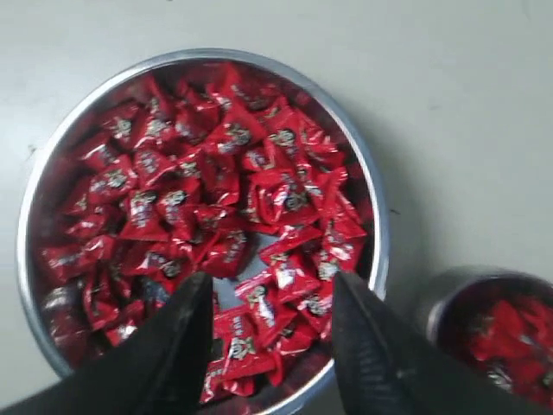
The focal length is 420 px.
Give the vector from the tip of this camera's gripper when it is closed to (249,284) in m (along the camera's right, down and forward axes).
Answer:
(-0.016, 0.028, 0.149)

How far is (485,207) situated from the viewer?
259 millimetres

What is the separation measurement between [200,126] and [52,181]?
0.107 metres

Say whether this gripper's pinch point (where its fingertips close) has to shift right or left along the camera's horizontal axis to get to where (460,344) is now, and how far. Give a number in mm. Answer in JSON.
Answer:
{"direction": "right", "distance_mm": 79}

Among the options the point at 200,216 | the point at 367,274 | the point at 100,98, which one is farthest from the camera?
the point at 100,98

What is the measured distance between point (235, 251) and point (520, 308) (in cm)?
15.5

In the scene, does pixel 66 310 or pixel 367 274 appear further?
pixel 66 310

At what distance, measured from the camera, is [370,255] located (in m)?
0.238

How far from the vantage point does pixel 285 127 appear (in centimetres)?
27.6

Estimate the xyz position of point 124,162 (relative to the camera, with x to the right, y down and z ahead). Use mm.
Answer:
(-102, -18, 291)

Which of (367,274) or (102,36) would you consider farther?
(102,36)

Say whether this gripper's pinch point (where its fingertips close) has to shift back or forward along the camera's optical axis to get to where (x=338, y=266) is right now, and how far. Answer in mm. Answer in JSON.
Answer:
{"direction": "forward", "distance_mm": 126}

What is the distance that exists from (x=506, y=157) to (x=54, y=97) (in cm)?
32.9

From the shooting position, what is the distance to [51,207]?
29.0 centimetres

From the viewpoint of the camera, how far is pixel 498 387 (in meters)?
0.066

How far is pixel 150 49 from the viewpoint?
33.1cm

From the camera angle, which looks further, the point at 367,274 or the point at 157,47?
the point at 157,47

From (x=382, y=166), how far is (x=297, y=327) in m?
0.114

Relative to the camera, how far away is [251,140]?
0.273 meters

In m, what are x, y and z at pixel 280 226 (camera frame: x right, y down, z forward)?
(0.003, 0.023, 0.261)

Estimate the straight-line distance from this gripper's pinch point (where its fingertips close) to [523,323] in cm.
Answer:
12.0

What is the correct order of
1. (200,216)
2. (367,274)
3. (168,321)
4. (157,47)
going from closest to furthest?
(168,321) < (367,274) < (200,216) < (157,47)

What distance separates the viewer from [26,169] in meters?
0.331

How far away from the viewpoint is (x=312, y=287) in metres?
0.246

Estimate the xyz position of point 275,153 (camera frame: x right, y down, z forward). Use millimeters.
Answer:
(0, -23, 269)

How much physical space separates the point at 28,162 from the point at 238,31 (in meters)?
0.190

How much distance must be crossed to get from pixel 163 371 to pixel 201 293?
31 mm
